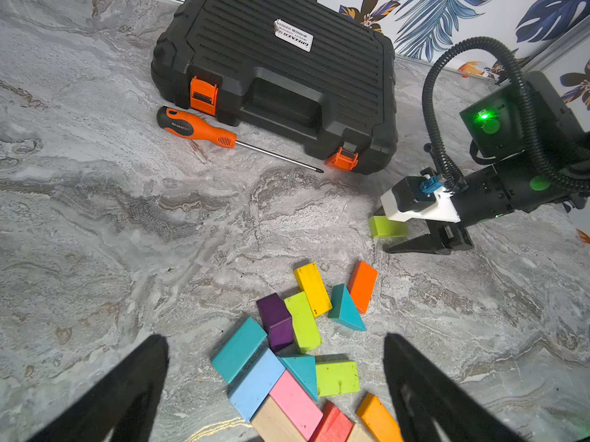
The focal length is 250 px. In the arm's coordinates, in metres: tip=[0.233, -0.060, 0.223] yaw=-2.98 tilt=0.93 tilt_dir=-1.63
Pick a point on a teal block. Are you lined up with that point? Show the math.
Teal block: pixel (243, 343)
Spot straight below the gripper: (222, 337)
Error right in the image ≈ 0.022 m
Error up in the image ≈ -0.006 m
Image right, in the arm's axes = (cos(yaw), sin(yaw)) = (cos(-2.98), sin(-2.98)) = (-0.987, -0.161)
Image up, in the arm's axes = (-sin(yaw), cos(yaw)) = (0.161, -0.987)
Move = error right × image right + error up × image up = 0.022 × (-0.987, -0.161) + (-0.006) × (0.161, -0.987) = (-0.023, 0.002) m
Target = tip + move = (0.233, -0.060) + (-0.023, 0.002) = (0.210, -0.058) m
Length of the move = √((-0.023)² + 0.002²) = 0.023 m
Lined up (within 0.02 m)? 0.023 ≥ 0.02, so no
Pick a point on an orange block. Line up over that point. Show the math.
Orange block: pixel (364, 277)
Spot straight below the gripper: (222, 337)
Error right in the image ≈ 0.189 m
Error up in the image ≈ 0.070 m
Image right, in the arm's axes = (cos(yaw), sin(yaw)) = (cos(-2.98), sin(-2.98)) = (-0.987, -0.161)
Image up, in the arm's axes = (-sin(yaw), cos(yaw)) = (0.161, -0.987)
Move = error right × image right + error up × image up = 0.189 × (-0.987, -0.161) + 0.070 × (0.161, -0.987) = (-0.175, -0.100) m
Target = tip + move = (0.233, -0.060) + (-0.175, -0.100) = (0.058, -0.160) m
Length of the move = √((-0.175)² + (-0.100)²) = 0.202 m
Already lined up (within 0.02 m)? 0.202 ≥ 0.02, so no
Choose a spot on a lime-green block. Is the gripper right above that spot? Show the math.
Lime-green block: pixel (384, 227)
Spot straight below the gripper: (222, 337)
Error right in the image ≈ 0.234 m
Error up in the image ≈ 0.142 m
Image right, in the arm's axes = (cos(yaw), sin(yaw)) = (cos(-2.98), sin(-2.98)) = (-0.987, -0.161)
Image up, in the arm's axes = (-sin(yaw), cos(yaw)) = (0.161, -0.987)
Move = error right × image right + error up × image up = 0.234 × (-0.987, -0.161) + 0.142 × (0.161, -0.987) = (-0.208, -0.178) m
Target = tip + move = (0.233, -0.060) + (-0.208, -0.178) = (0.025, -0.238) m
Length of the move = √((-0.208)² + (-0.178)²) = 0.274 m
Lined up (within 0.02 m)? 0.274 ≥ 0.02, so no
